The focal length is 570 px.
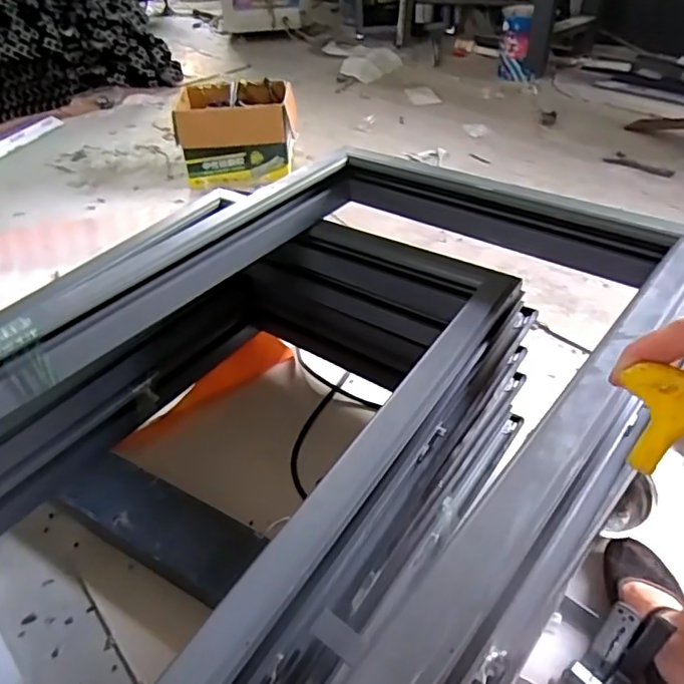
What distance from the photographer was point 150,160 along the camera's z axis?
1.98 meters

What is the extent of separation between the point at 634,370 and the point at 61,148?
223.7 centimetres

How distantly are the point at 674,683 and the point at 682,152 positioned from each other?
5.729 feet

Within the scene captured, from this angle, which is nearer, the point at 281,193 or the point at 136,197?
the point at 281,193

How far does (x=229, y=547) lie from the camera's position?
2.546ft

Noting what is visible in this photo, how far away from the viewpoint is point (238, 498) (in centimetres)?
89.2

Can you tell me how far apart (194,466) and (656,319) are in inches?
27.52

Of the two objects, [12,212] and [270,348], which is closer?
[270,348]

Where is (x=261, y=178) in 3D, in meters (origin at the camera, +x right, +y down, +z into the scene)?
(-0.252, -0.512, 1.777)

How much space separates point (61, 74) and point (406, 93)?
1419mm

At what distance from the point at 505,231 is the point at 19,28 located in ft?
7.28

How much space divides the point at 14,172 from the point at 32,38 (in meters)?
0.63

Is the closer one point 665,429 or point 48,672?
point 665,429

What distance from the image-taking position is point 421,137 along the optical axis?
204.4 centimetres

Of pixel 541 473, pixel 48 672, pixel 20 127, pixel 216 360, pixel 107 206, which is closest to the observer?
pixel 541 473

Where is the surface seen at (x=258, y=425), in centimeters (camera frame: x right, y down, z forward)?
(-15.0, 15.0, 101.7)

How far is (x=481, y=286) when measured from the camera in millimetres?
719

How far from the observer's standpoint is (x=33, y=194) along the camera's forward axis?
1780 mm

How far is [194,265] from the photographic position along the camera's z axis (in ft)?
2.31

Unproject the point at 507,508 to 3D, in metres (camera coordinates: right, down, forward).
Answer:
(0.109, 0.110, 0.375)

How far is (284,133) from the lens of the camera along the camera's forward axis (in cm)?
167.9

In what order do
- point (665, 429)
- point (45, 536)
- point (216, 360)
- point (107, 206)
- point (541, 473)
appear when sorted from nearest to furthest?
point (665, 429) → point (541, 473) → point (45, 536) → point (216, 360) → point (107, 206)

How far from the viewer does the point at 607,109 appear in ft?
7.29
